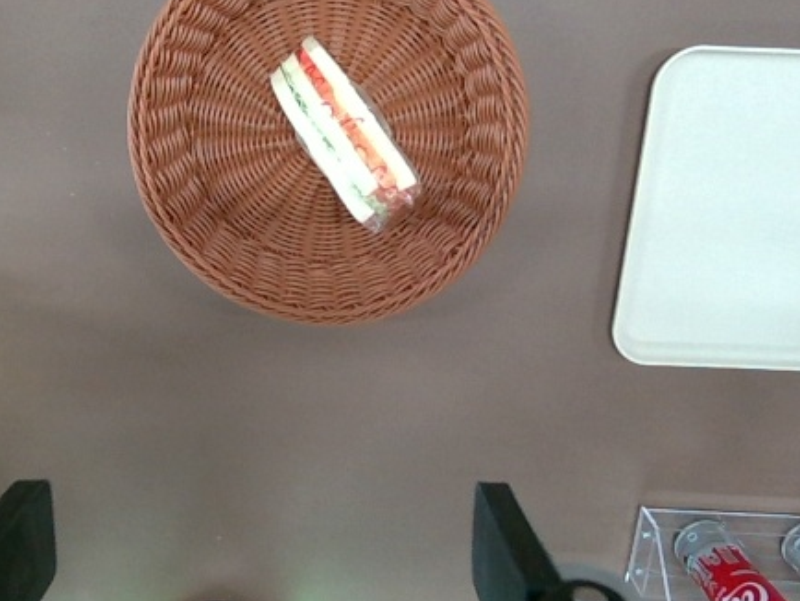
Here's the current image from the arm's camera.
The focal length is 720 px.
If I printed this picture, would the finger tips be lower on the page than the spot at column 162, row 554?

No.

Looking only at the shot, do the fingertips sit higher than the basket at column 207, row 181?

No.

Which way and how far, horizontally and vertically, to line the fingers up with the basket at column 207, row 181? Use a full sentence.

To point right at the basket, I need to shift 0.078m left and 0.049m up.

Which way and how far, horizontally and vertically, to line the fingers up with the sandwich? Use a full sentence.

To point right at the sandwich, I need to shift 0.028m right and 0.083m up.

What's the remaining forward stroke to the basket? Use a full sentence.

In the gripper's forward direction, the gap from the tips to the basket measures 0.431m.

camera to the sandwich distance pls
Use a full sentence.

From the lens, the sandwich is about 0.477m away.

